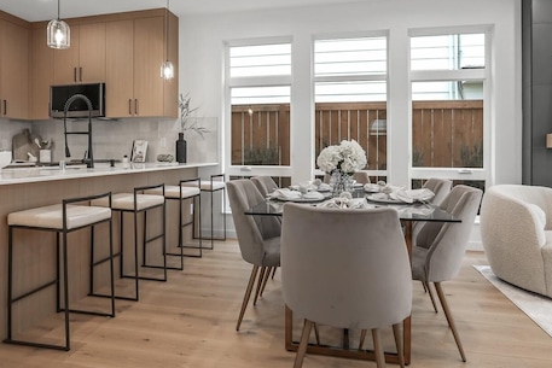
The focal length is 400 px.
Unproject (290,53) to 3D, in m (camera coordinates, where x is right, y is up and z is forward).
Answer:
(0.17, 1.56, 4.79)

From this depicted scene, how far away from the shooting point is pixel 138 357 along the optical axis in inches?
83.4

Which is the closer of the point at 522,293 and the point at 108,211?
the point at 108,211

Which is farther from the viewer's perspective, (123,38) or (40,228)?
(123,38)

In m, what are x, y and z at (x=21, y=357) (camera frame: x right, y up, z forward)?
(-1.34, -0.91, 2.10)

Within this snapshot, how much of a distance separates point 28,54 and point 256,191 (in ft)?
13.0

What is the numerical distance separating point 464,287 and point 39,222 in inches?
121

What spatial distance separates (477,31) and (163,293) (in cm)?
416

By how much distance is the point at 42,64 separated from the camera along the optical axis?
497cm

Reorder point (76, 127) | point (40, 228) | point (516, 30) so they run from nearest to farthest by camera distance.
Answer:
point (40, 228) → point (516, 30) → point (76, 127)

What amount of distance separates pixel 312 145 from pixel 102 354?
3244 millimetres

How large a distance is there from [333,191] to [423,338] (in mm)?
1041

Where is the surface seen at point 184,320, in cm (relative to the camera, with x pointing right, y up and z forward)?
(-59, -87, 259)

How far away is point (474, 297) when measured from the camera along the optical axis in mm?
3096

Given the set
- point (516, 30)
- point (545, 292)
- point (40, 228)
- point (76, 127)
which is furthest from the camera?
point (76, 127)

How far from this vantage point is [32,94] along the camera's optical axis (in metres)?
5.01

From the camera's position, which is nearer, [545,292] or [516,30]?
[545,292]

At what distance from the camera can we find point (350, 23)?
4.54 m

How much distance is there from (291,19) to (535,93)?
2.66m

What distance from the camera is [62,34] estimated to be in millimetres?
2569

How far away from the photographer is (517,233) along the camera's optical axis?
318cm

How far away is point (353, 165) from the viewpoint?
266cm

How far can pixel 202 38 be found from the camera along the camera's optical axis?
4888 mm
